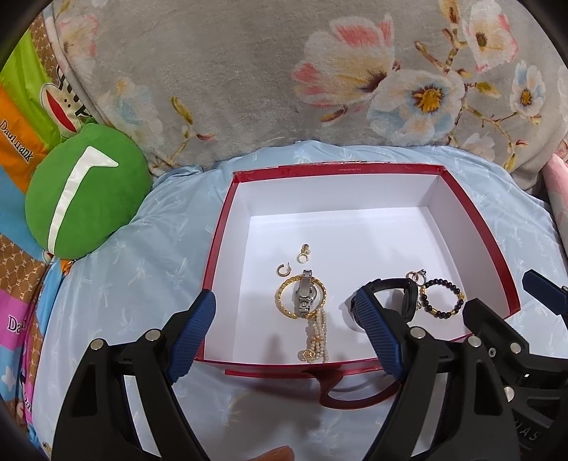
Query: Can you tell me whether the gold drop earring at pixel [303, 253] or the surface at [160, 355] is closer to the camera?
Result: The surface at [160, 355]
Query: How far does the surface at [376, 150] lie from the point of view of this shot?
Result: 37.7 centimetres
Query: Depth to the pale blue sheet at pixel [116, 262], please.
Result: 32.6 centimetres
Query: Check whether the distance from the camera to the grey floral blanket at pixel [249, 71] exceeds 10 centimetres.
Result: Yes
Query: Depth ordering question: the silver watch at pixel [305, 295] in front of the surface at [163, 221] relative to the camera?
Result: Yes
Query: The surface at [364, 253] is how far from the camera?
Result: 29.1 centimetres
